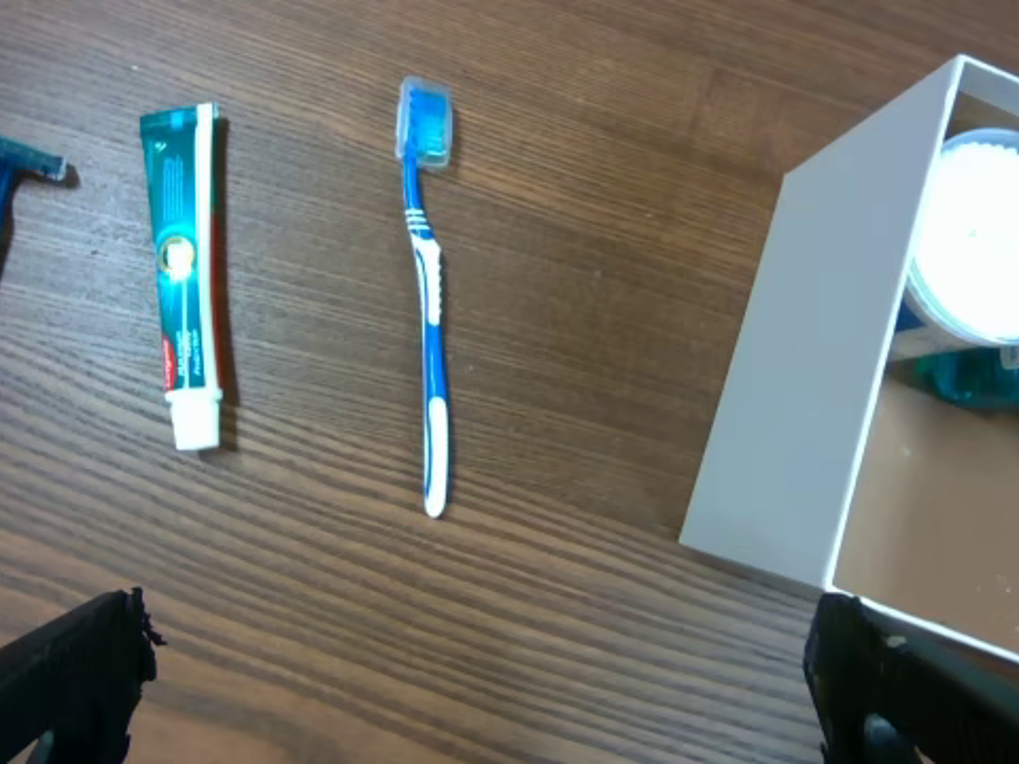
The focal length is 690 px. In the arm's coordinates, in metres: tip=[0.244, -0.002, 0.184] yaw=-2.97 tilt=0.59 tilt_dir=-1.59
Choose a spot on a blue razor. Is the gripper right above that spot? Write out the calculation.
Blue razor: pixel (9, 158)
Where the gripper would land: (418, 519)
Gap right in the image ~ -0.169 m
Gap up in the image ~ 0.145 m
Image right, in the arm's axes = (cos(yaw), sin(yaw)) = (cos(-2.97), sin(-2.97)) = (-0.985, -0.171)
Image up, in the arm's axes = (-sin(yaw), cos(yaw)) = (0.171, -0.985)
Move = gap right * image right + gap up * image up = -0.169 * (-0.985, -0.171) + 0.145 * (0.171, -0.985) = (0.191, -0.114) m
Target = tip + move = (0.244, -0.002) + (0.191, -0.114) = (0.435, -0.116) m
Distance to move = sqrt(0.191**2 + (-0.114)**2) = 0.222 m
Lined up (within 0.02 m)? 0.222 >= 0.02, so no
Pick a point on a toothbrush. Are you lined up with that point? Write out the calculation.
Toothbrush: pixel (425, 98)
Where the gripper would land: (418, 519)
Gap right in the image ~ -0.001 m
Gap up in the image ~ 0.181 m
Image right, in the arm's axes = (cos(yaw), sin(yaw)) = (cos(-2.97), sin(-2.97)) = (-0.985, -0.171)
Image up, in the arm's axes = (-sin(yaw), cos(yaw)) = (0.171, -0.985)
Move = gap right * image right + gap up * image up = -0.001 * (-0.985, -0.171) + 0.181 * (0.171, -0.985) = (0.032, -0.178) m
Target = tip + move = (0.244, -0.002) + (0.032, -0.178) = (0.276, -0.180) m
Distance to move = sqrt(0.032**2 + (-0.178)**2) = 0.181 m
Lined up (within 0.02 m)? 0.181 >= 0.02, so no
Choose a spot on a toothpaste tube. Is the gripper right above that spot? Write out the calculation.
Toothpaste tube: pixel (179, 128)
Where the gripper would land: (418, 519)
Gap right in the image ~ -0.103 m
Gap up in the image ~ 0.161 m
Image right, in the arm's axes = (cos(yaw), sin(yaw)) = (cos(-2.97), sin(-2.97)) = (-0.985, -0.171)
Image up, in the arm's axes = (-sin(yaw), cos(yaw)) = (0.171, -0.985)
Move = gap right * image right + gap up * image up = -0.103 * (-0.985, -0.171) + 0.161 * (0.171, -0.985) = (0.129, -0.141) m
Target = tip + move = (0.244, -0.002) + (0.129, -0.141) = (0.373, -0.143) m
Distance to move = sqrt(0.129**2 + (-0.141)**2) = 0.191 m
Lined up (within 0.02 m)? 0.191 >= 0.02, so no
